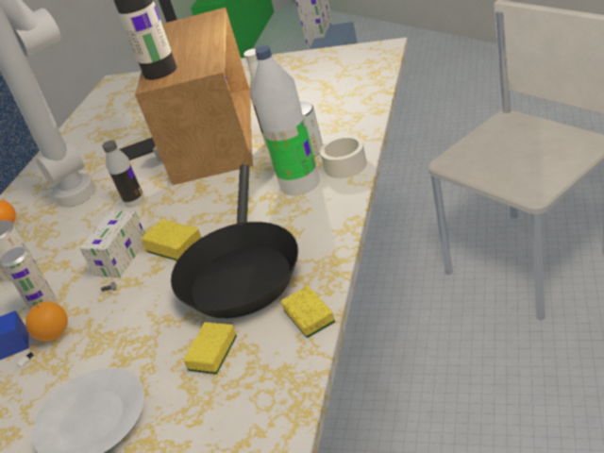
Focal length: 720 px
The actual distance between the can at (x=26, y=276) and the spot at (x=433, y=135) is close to 235 centimetres.
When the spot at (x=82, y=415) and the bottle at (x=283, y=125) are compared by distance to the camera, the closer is the spot at (x=82, y=415).
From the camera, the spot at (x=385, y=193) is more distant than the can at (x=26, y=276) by 173 centimetres.
